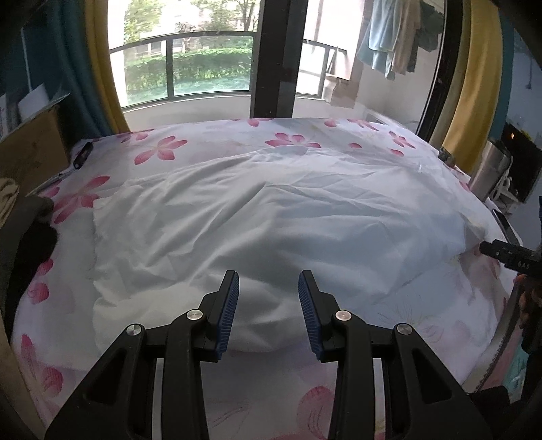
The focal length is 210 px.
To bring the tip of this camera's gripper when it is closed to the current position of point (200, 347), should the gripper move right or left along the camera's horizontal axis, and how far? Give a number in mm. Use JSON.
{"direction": "left", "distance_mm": 25}

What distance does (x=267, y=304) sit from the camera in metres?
0.135

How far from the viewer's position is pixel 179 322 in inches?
2.91

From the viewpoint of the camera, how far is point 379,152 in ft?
1.272

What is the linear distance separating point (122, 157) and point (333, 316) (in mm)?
387

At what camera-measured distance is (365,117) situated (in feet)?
6.361

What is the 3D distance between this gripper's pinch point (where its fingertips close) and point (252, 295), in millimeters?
19

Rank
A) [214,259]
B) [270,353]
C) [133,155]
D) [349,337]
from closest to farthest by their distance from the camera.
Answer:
[349,337]
[270,353]
[214,259]
[133,155]

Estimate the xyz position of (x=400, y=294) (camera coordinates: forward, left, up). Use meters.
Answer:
(0.159, -0.124, -0.068)

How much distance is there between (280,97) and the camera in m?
0.492

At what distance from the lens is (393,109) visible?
68.01 inches

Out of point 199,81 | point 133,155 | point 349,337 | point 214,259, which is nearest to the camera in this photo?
point 349,337

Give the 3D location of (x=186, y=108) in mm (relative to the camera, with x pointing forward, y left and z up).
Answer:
(1468, 681, 952)

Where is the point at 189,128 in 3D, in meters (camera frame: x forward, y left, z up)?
(0.391, 0.166, 0.200)

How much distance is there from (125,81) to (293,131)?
178.2cm

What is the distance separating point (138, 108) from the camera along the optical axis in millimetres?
1319

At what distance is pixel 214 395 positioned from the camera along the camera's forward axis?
97 millimetres

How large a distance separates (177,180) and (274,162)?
14.1cm

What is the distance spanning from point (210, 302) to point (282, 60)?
55.1 cm

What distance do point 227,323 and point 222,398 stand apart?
6.8cm

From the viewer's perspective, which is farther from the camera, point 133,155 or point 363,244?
point 133,155

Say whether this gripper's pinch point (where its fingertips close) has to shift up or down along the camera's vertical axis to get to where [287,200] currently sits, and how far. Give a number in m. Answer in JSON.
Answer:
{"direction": "up", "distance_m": 0.055}

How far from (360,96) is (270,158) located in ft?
6.999

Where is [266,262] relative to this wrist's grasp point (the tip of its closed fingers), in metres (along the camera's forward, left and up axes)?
(0.023, 0.001, 0.005)

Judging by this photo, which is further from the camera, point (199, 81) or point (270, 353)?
point (199, 81)

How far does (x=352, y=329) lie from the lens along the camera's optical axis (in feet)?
0.231
